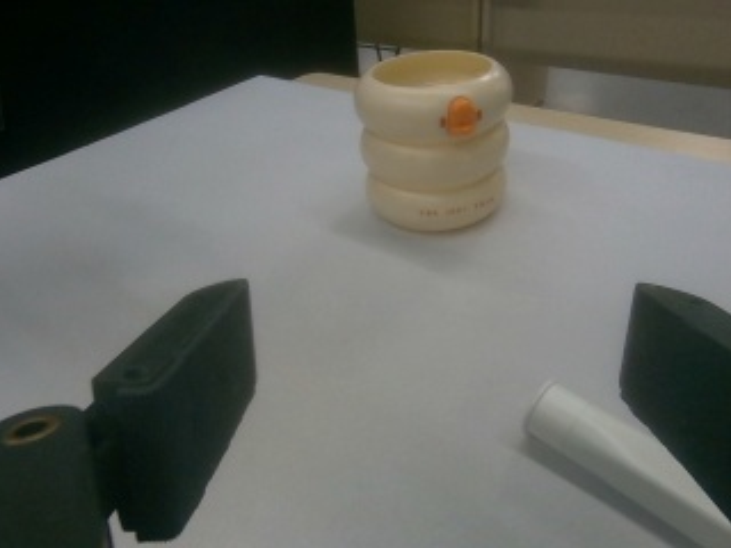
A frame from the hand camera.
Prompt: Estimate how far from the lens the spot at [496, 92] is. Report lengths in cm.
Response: Maybe 29.7 centimeters.

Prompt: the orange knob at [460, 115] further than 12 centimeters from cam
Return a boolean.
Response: True

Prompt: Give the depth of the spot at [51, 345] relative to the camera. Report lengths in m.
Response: 0.299 meters.

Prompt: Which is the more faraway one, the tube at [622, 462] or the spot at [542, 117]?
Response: The spot at [542, 117] is deeper.

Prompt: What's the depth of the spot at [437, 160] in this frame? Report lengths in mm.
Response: 307 millimeters, roughly.

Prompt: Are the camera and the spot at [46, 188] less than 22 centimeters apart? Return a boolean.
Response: False

